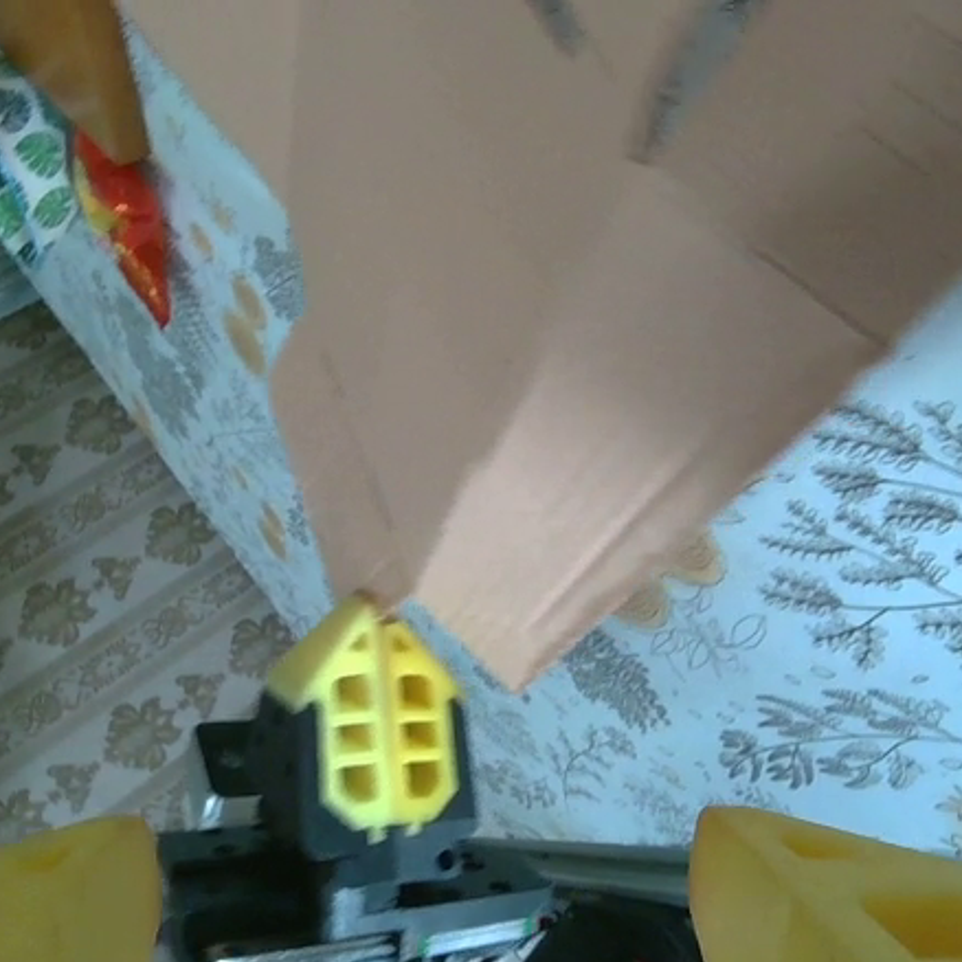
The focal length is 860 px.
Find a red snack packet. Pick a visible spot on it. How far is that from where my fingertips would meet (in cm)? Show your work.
Where the fingertips would meet: at (425, 853), depth ~ 9.3 cm
Red snack packet: at (117, 196), depth ~ 40.2 cm
Ahead = object depth - fingertip depth = 40.2 - 9.3 = 30.9 cm
Right of the fingertips ~ -14.2 cm
Down from the fingertips ~ -19.1 cm
Distance = sqrt(ahead**2 + right**2 + down**2) = sqrt(30.9**2 + (-14.2)**2 + (-19.1)**2) = 39.0 cm
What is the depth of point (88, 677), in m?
0.79
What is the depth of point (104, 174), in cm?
40.7
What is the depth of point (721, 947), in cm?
8.6
